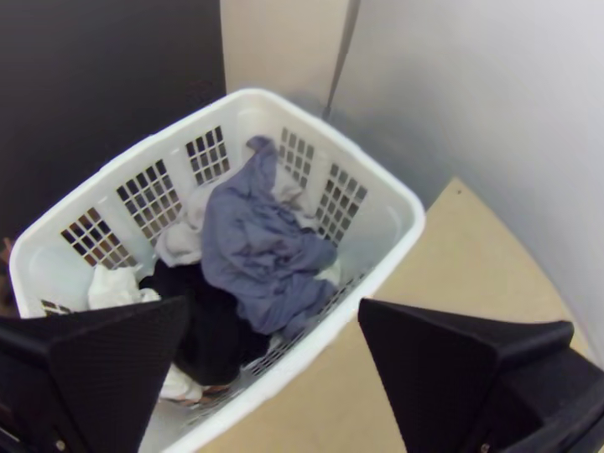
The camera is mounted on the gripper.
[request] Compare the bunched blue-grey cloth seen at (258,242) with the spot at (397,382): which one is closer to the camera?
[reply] The spot at (397,382).
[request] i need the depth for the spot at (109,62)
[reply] ~64.9 cm.
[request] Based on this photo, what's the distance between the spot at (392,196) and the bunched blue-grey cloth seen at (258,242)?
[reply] ~22.2 cm.
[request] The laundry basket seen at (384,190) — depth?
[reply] ~42.9 cm.
